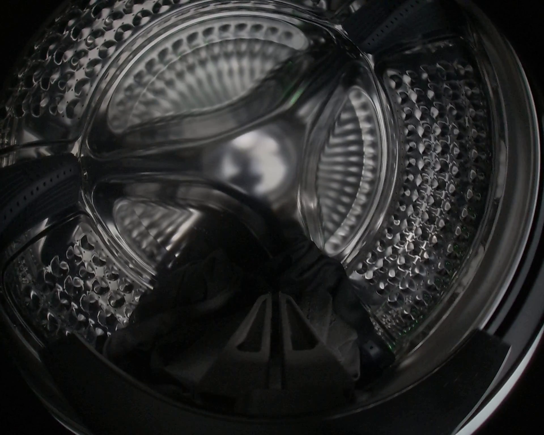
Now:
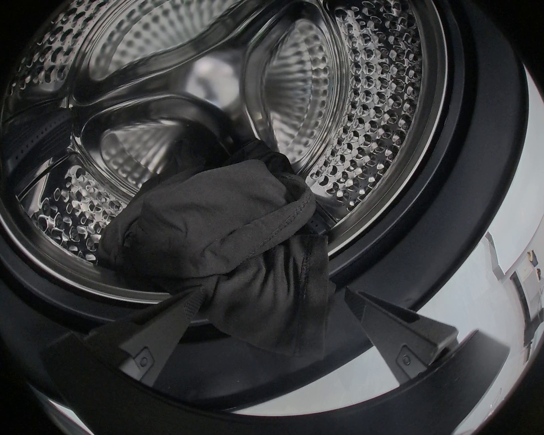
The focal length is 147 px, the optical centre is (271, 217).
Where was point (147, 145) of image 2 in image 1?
[169, 229]
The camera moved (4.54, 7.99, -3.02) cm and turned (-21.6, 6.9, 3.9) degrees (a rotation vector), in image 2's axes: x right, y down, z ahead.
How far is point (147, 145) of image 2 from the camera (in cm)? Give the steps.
Same point in image 1: (169, 229)
Lens distortion: too large to triangulate
Depth ~ 17.9 cm
